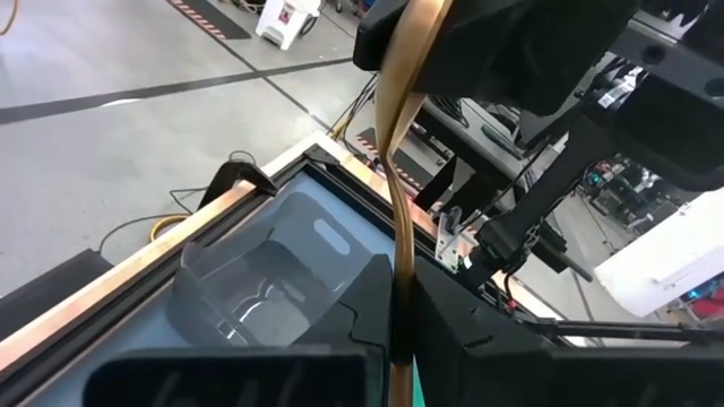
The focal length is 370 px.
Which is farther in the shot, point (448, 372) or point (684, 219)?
point (684, 219)

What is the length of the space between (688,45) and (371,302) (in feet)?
0.42

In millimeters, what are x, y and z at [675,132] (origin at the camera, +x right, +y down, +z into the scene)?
(109, -26, 128)

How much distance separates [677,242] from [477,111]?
11.335 ft

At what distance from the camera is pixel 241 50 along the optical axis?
3027 mm

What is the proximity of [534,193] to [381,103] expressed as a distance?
19.69 inches

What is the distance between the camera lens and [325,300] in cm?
45.0

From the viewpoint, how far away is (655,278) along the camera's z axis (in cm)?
352.2

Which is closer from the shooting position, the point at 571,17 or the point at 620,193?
the point at 571,17

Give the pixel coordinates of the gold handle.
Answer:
(398, 215)

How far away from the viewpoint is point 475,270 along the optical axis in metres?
0.66

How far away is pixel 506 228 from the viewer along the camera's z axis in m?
0.59

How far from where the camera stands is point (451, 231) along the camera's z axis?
0.77 m

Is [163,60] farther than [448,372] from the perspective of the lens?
Yes

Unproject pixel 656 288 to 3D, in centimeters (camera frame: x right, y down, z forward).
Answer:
(287.0, 80.8, 356.9)

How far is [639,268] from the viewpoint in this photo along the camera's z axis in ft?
12.14

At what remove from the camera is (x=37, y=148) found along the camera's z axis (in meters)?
1.33

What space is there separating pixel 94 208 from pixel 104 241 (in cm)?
15.2
